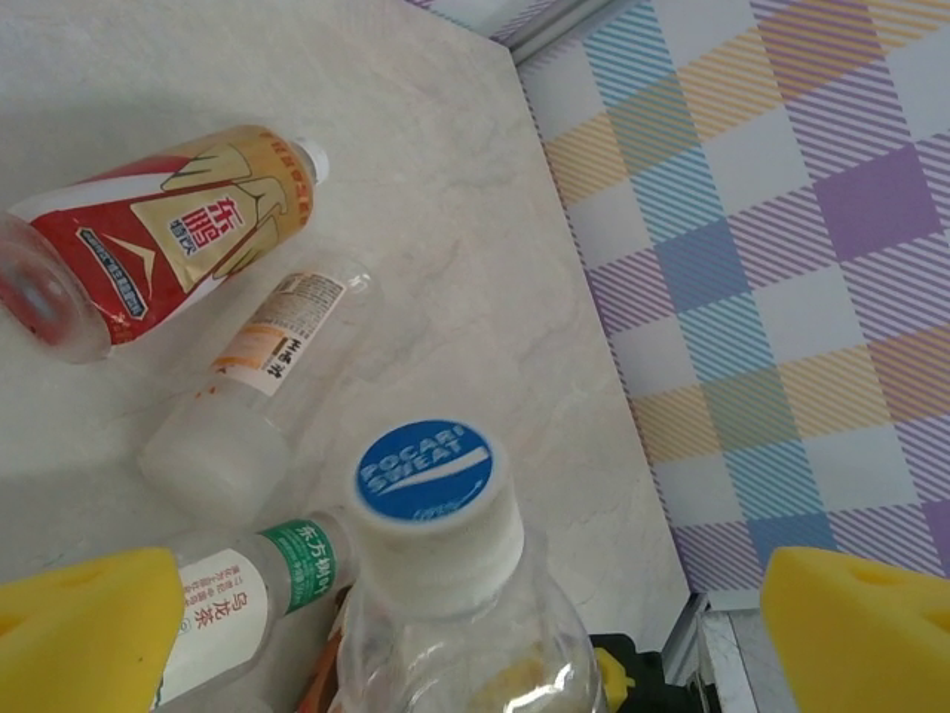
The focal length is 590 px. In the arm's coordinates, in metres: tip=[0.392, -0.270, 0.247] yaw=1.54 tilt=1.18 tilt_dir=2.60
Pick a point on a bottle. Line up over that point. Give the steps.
Bottle: pixel (218, 453)
Where the gripper would land: (18, 629)
Error right in the image: about 0.038 m
Error up in the image: about 0.067 m
Image right, in the arm's axes = (cos(yaw), sin(yaw)) = (cos(1.54), sin(1.54)) = (0.031, 1.000)
Image up, in the arm's axes = (-sin(yaw), cos(yaw)) = (-1.000, 0.031)
Move = error right * image right + error up * image up = 0.038 * (0.031, 1.000) + 0.067 * (-1.000, 0.031) = (-0.066, 0.040) m
New position = tip + move = (0.392, -0.270) + (-0.066, 0.040) = (0.326, -0.230) m
Distance to move = sqrt((-0.066)^2 + 0.040^2) = 0.077 m
Lined up before moving (within 0.02 m)? 0.077 >= 0.02, so no
